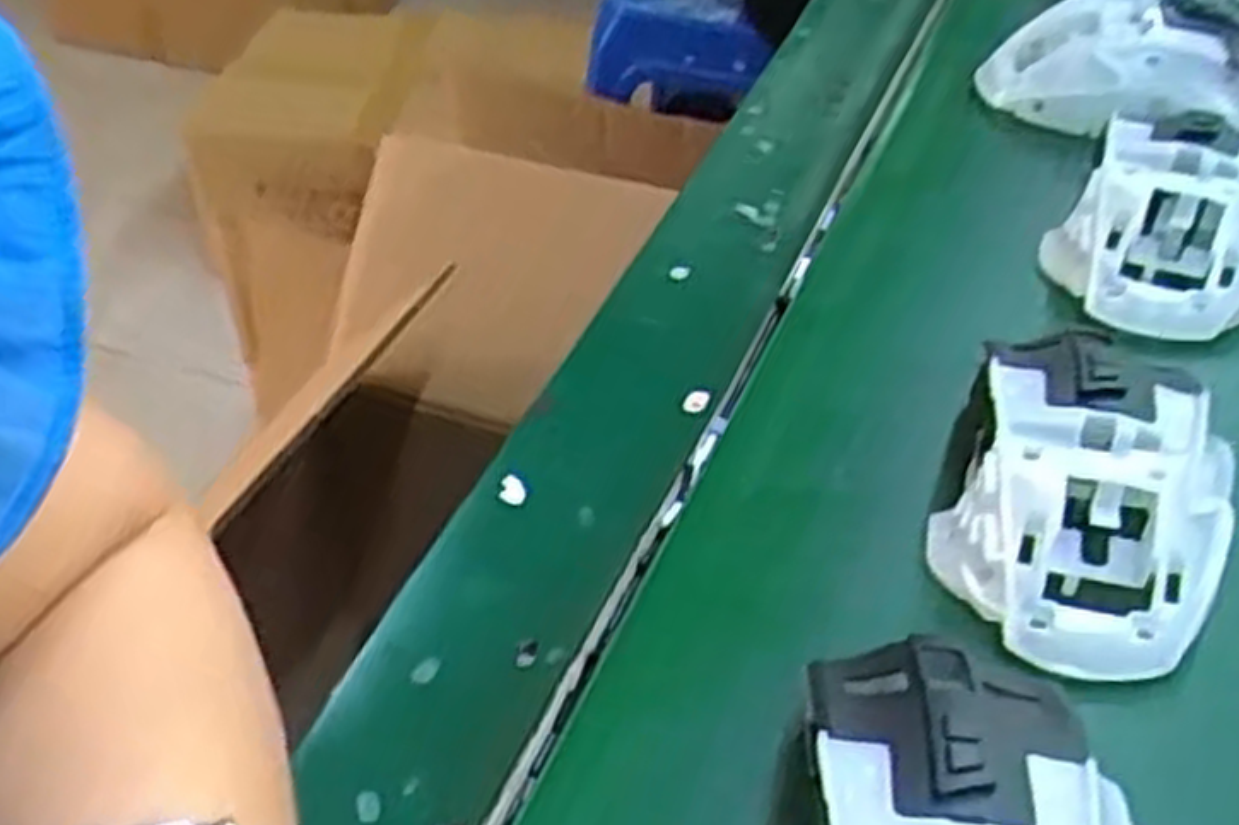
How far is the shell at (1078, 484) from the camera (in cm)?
33.2
